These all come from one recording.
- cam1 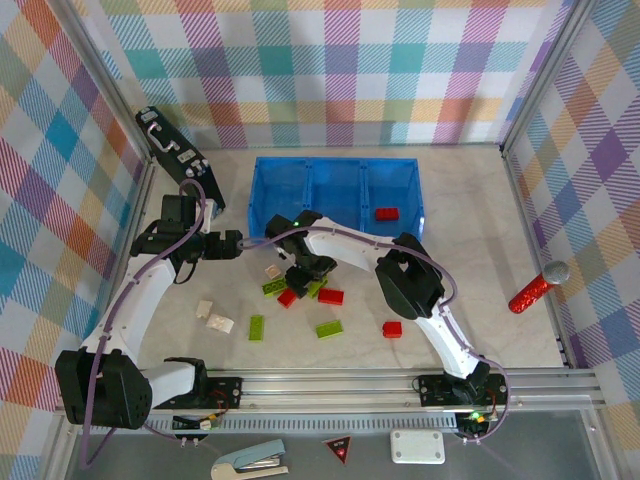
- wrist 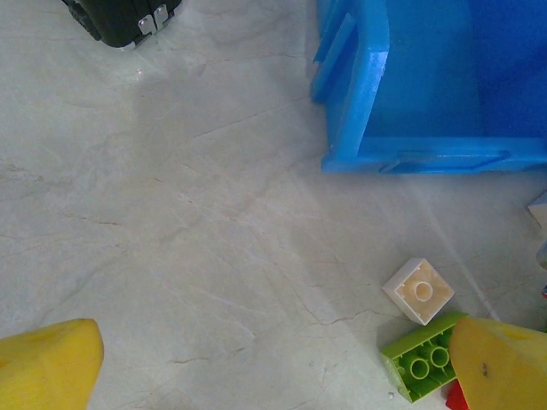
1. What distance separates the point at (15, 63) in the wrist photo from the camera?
About 9.5 in
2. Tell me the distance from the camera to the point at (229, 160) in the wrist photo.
About 9.9 in
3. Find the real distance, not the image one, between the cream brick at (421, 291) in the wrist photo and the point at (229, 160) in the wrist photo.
About 6.3 in
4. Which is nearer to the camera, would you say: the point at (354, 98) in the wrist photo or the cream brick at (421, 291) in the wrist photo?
The point at (354, 98) in the wrist photo
